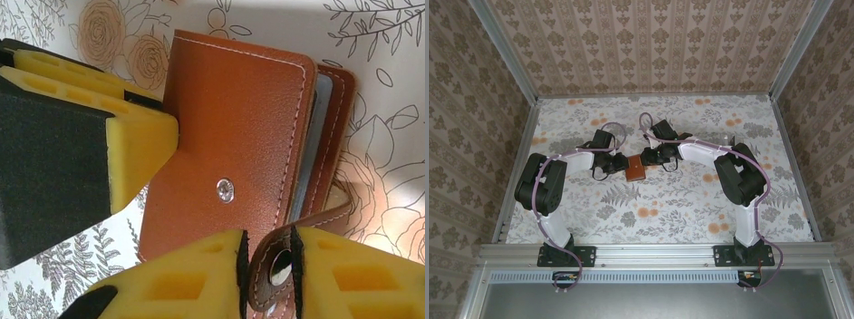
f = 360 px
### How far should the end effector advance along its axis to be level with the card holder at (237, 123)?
roughly 4.0 centimeters

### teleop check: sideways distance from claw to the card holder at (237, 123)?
1.1 centimeters left

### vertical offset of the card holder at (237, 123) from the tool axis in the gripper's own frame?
1.5 centimeters up

